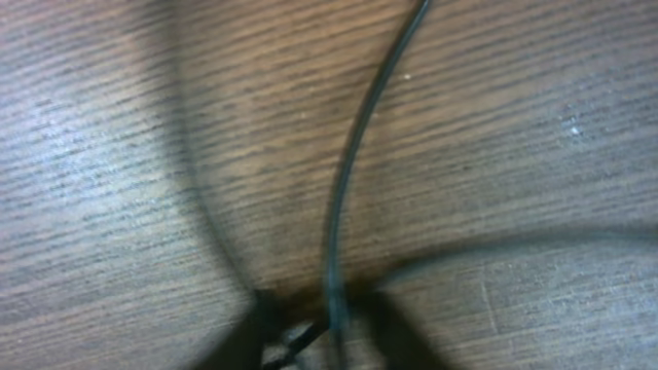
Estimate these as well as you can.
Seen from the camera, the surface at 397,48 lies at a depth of 9.0 centimeters.
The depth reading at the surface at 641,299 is 9.7 centimeters.
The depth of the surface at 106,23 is 9.0 centimeters.
